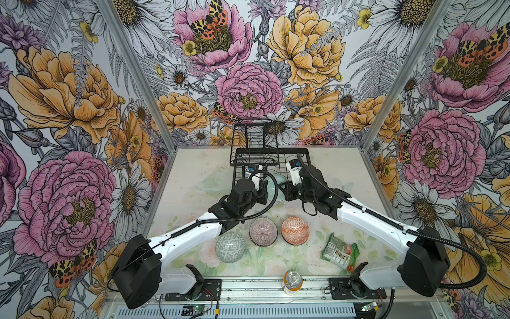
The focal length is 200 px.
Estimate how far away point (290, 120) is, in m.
1.130
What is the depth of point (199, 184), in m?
1.069
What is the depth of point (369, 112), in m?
1.099
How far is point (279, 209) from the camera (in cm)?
97.2
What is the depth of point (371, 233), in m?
0.509
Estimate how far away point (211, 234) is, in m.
0.548
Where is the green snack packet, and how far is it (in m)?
(344, 255), 0.801 m
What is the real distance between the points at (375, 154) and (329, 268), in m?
0.724
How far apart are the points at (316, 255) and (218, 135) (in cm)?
83.0
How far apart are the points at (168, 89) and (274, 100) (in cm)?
52.9
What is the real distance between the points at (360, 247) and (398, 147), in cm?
51.4
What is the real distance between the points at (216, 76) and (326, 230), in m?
0.870
